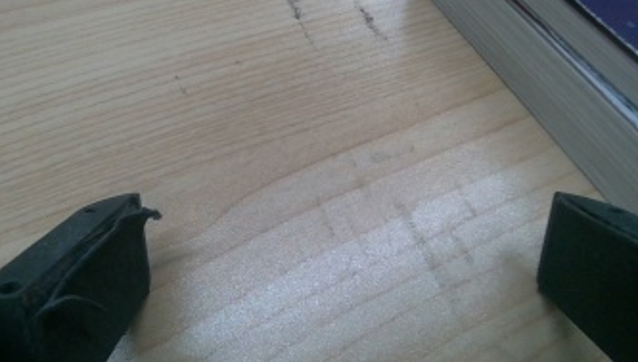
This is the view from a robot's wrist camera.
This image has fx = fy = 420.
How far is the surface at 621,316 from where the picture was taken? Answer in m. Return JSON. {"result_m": 0.071}
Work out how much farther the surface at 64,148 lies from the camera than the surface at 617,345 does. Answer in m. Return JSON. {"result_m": 0.038}
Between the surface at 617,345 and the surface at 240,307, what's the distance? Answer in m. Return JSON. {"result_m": 0.072}
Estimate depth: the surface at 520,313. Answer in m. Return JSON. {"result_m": 0.096}
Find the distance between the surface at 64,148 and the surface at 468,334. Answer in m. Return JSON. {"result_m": 0.113}
